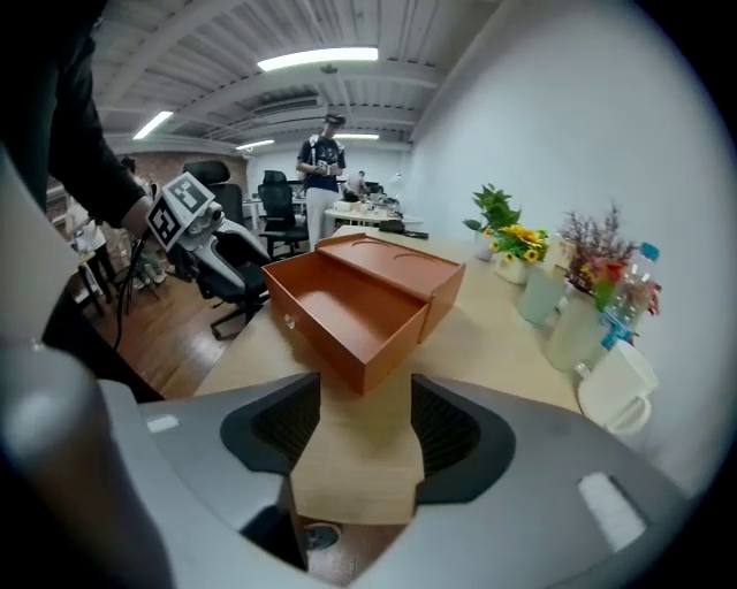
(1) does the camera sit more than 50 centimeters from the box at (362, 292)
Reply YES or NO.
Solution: NO
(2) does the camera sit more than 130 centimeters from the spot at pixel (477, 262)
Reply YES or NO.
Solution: NO
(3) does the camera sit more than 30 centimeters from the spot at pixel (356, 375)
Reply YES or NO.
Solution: NO
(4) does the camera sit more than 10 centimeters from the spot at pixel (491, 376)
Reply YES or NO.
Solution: YES
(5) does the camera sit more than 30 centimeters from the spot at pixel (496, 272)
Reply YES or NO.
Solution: YES
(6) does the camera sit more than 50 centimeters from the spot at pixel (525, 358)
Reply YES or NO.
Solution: NO
